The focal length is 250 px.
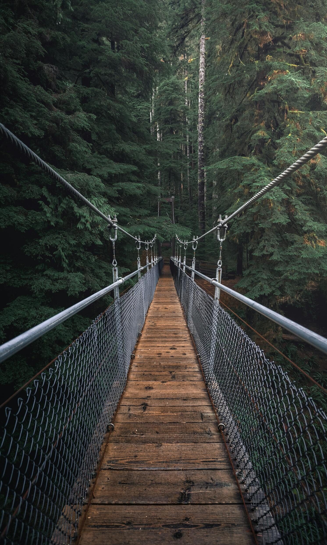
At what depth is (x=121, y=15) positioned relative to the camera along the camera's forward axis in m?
5.91

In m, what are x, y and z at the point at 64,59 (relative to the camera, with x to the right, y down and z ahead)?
(-2.48, -5.36, 6.27)

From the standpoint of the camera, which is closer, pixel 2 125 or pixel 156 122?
pixel 2 125

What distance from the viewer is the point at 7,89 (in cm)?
397

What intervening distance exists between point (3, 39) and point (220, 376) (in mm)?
5680

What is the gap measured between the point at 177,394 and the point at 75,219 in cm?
429

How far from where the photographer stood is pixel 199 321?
317 centimetres

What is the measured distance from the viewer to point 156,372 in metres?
2.78

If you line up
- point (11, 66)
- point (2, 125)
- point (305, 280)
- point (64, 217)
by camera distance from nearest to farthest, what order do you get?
point (2, 125) < point (11, 66) < point (64, 217) < point (305, 280)

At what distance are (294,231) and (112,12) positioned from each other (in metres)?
6.86

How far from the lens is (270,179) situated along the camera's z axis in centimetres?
601

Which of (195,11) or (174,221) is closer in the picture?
(195,11)

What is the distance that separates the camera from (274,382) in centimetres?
112

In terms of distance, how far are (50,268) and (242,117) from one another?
657cm

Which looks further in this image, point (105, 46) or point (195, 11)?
point (195, 11)

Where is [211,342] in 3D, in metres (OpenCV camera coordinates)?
(0.48, 0.70, 2.47)

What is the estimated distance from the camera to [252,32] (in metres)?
6.07

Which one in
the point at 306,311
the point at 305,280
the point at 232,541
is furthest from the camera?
the point at 306,311

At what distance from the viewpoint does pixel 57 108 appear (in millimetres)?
5105

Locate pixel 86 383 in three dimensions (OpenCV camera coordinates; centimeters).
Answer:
(-46, 66, 148)

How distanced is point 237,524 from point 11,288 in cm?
502

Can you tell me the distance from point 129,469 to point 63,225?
4.59 m

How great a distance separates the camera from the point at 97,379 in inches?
67.9
